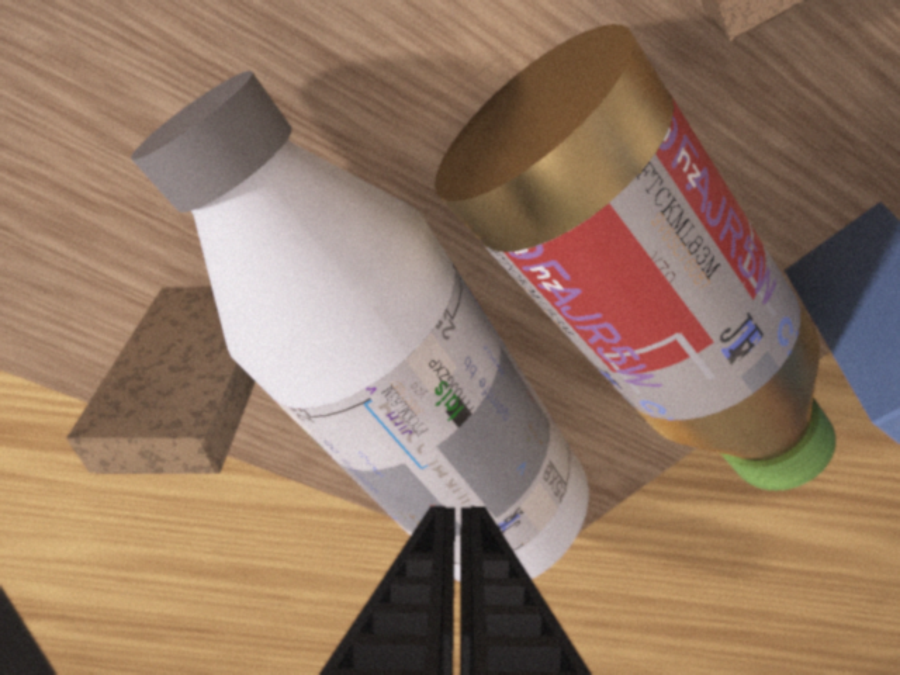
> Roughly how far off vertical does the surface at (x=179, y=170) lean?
86°
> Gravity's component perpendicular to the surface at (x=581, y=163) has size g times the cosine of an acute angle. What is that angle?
17°
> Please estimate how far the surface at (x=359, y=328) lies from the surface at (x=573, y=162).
5.4 centimeters
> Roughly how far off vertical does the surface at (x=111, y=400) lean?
0°
